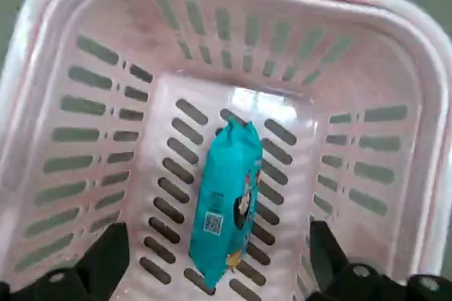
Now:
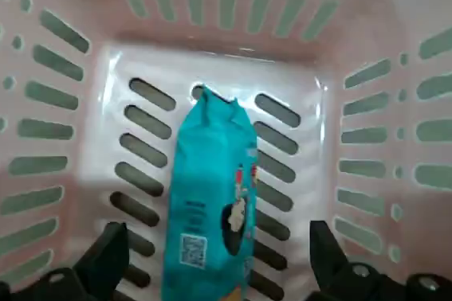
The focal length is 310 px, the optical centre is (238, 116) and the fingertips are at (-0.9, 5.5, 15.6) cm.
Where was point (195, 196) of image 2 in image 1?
[217, 189]
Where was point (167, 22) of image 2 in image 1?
[207, 65]
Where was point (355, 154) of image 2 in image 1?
[326, 172]
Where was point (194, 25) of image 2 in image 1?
[224, 69]
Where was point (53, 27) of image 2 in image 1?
[135, 73]
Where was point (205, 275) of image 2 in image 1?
[219, 240]
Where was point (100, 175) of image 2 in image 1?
[152, 164]
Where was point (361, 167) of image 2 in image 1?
[327, 182]
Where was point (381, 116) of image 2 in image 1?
[341, 150]
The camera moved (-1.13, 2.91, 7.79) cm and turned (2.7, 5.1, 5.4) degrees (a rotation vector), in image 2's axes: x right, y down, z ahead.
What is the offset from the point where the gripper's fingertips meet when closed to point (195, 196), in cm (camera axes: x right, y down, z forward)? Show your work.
Match in image 1: (217, 189)
Lens distortion: small
Without the rotation = (217, 189) rotated by (-2.7, -5.1, -5.4) degrees = (196, 208)
Parallax in y = 208 - 196 = 12 px
Pixels from centre = 208 - 116 = 92 px
Depth = (focal length × move down - pixels from centre × move ahead) / parallax = (310 × 2.91 - 92 × 7.79) / 12 = (902.1 - 716.68) / 12 = 185.42 / 12 = 15.5 cm
Right of the camera = (x - centre x) × depth / focal length = (195 - 238) × 15.5 / 310 = -2.1 cm
Down from the camera = (y - centre y) × depth / focal length = (196 - 116) × 15.5 / 310 = 4.0 cm
From the fingertips = (right, down, depth) - fingertips = (-2.1, 4.0, 15.5) - (-0.9, 5.5, 15.6) = (-1.2, -1.5, -0.1) cm
Between the fingers? maybe
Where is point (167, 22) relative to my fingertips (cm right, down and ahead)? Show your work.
Match in image 1: (207, 65)
Lens distortion: small
Without the rotation = (207, 65) rotated by (-2.7, -5.1, -5.4) degrees = (175, 84)
Parallax in y = 84 - 22 = 62 px
Pixels from centre = 84 - 116 = -32 px
Depth = (focal length × move down - pixels from centre × move ahead) / parallax = (310 × 2.91 - (-32) × 7.79) / 62 = (902.1 - (-249.28)) / 62 = 1151.38 / 62 = 18.6 cm
Right of the camera = (x - centre x) × depth / focal length = (167 - 238) × 18.6 / 310 = -4.3 cm
Down from the camera = (y - centre y) × depth / focal length = (22 - 116) × 18.6 / 310 = -5.6 cm
From the fingertips = (right, down, depth) - fingertips = (-4.3, -5.6, 18.6) - (-0.9, 5.5, 15.6) = (-3.4, -11.1, 3.0) cm
Between the fingers? no
